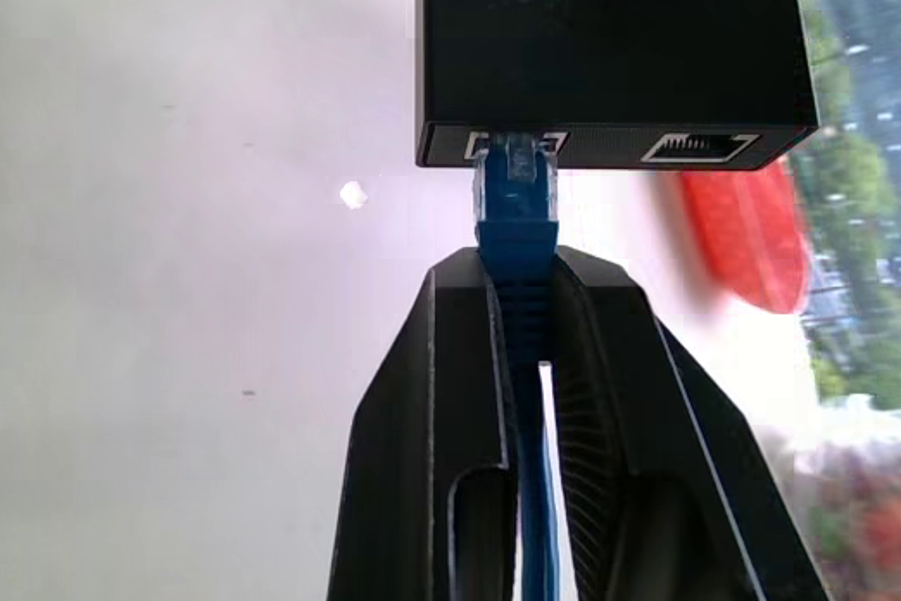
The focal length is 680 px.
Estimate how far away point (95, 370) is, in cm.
12.1
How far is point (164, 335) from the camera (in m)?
0.132
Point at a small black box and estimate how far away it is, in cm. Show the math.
Pixel: (608, 7)
Edges: (416, 13), (800, 13)
Span in the image = 800 - 416 = 384 px
Physical span ≈ 5.3 cm
Depth = focal length · physical span / span in the image = 680 · 5.3 / 384 = 9.4 cm
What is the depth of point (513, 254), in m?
0.091
